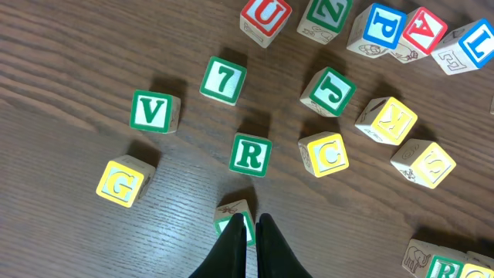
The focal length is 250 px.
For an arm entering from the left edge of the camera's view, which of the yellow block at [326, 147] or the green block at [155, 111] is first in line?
the green block
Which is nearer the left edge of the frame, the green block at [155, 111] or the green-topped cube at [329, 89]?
the green block
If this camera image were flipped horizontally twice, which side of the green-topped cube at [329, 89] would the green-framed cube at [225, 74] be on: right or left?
left
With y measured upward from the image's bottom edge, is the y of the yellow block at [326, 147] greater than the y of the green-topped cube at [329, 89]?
no
